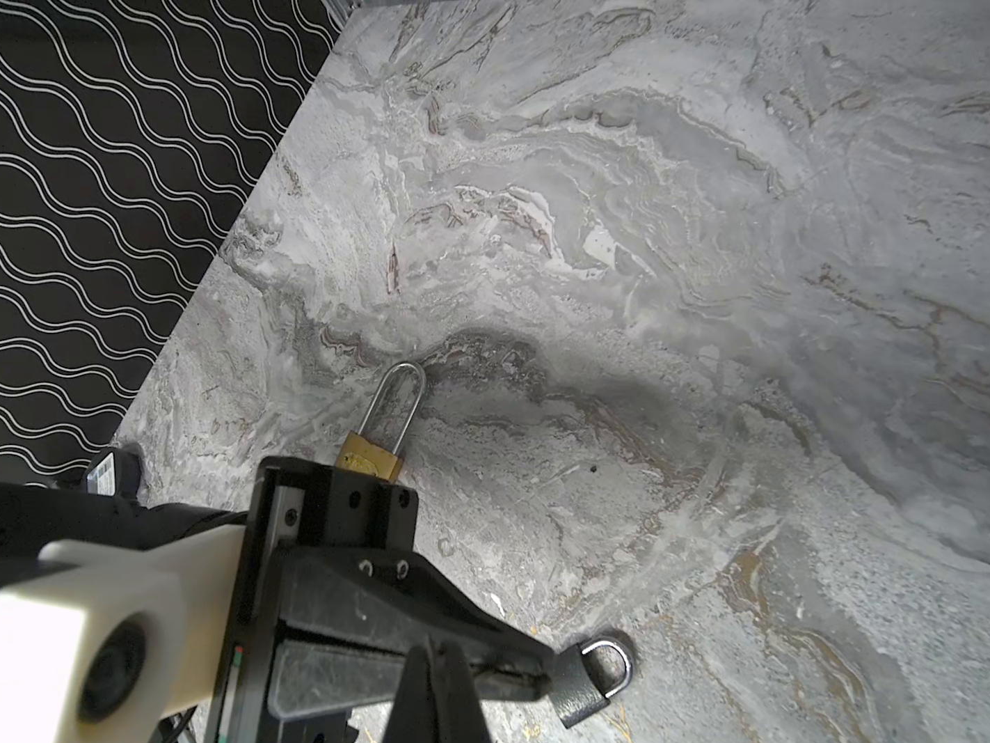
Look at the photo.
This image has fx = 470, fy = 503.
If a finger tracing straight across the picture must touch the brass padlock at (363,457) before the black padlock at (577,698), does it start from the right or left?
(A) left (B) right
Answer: A
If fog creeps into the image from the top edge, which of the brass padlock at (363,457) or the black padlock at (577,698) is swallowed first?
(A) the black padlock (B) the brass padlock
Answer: B
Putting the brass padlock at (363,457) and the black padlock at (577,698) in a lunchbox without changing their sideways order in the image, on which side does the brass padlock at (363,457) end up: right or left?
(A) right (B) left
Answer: B
